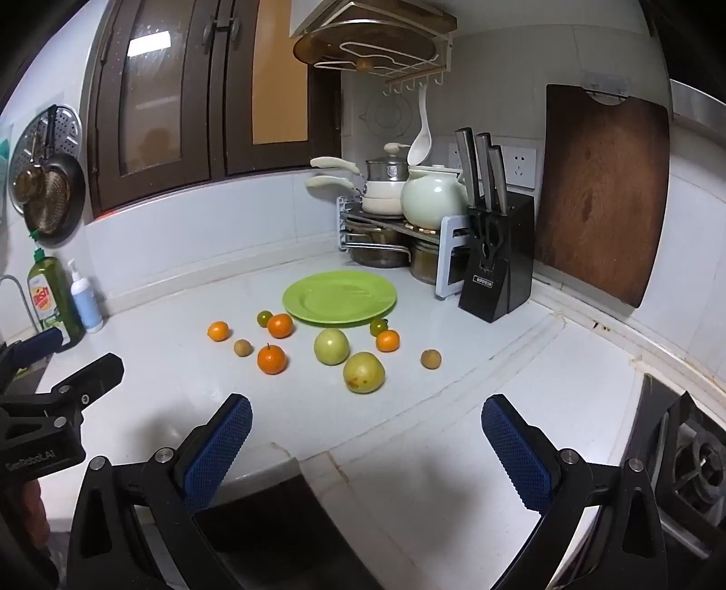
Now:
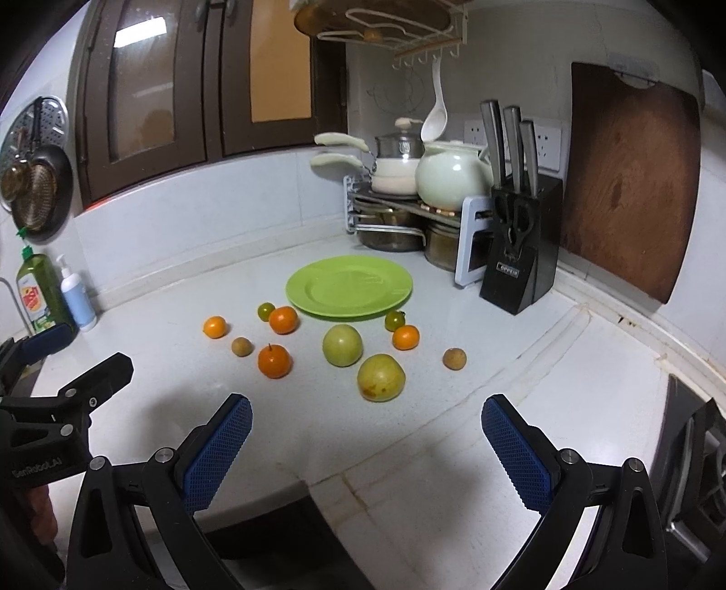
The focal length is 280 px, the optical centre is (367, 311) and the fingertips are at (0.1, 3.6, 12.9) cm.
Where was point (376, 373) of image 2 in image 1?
[358, 367]
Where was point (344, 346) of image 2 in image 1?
[333, 347]
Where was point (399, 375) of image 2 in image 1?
[379, 369]
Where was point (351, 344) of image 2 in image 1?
[339, 345]
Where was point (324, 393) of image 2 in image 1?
[314, 386]
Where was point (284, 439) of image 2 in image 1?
[278, 424]
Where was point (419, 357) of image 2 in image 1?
[399, 357]
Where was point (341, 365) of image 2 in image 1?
[330, 363]
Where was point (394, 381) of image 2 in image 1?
[374, 375]
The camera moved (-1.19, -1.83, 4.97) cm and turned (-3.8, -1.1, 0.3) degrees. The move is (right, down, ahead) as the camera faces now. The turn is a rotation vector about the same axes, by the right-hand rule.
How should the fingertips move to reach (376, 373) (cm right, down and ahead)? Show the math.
Match in image 1: (358, 367)
Lens distortion: small
Without the rotation = (358, 367) rotated by (3.8, 1.1, -0.3) degrees = (364, 348)
Shift in y = 348 - 373 = -25 px
Pixels from centre = 348 - 311 = 37 px
Depth = (focal length · move down - pixels from centre · move ahead) / shift = (280 · (-1.83) - 37 · 4.97) / (-25) = (-512.4 - 183.89) / (-25) = -696.29 / (-25) = 27.9 cm
Right of the camera = (x - centre x) · depth / focal length = (376 - 367) · 27.9 / 280 = 0.9 cm
Down from the camera = (y - centre y) · depth / focal length = (373 - 311) · 27.9 / 280 = 6.2 cm
Offset = (right, down, depth) - fingertips = (0.9, 6.2, 27.9) - (0.1, 3.6, 12.9) = (0.8, 2.6, 15.0) cm
Would closing now pinch that exact spot? no
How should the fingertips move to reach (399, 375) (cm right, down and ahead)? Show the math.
Match in image 1: (379, 369)
Lens distortion: small
Without the rotation = (379, 369) rotated by (3.8, 1.1, -0.3) degrees = (384, 350)
Shift in y = 350 - 375 = -25 px
Pixels from centre = 350 - 311 = 39 px
Depth = (focal length · move down - pixels from centre · move ahead) / shift = (280 · (-1.83) - 39 · 4.97) / (-25) = (-512.4 - 193.83) / (-25) = -706.23 / (-25) = 28.2 cm
Right of the camera = (x - centre x) · depth / focal length = (399 - 367) · 28.2 / 280 = 3.2 cm
Down from the camera = (y - centre y) · depth / focal length = (375 - 311) · 28.2 / 280 = 6.4 cm
Offset = (right, down, depth) - fingertips = (3.2, 6.4, 28.2) - (0.1, 3.6, 12.9) = (3.1, 2.8, 15.3) cm
Would closing now pinch that exact spot? no
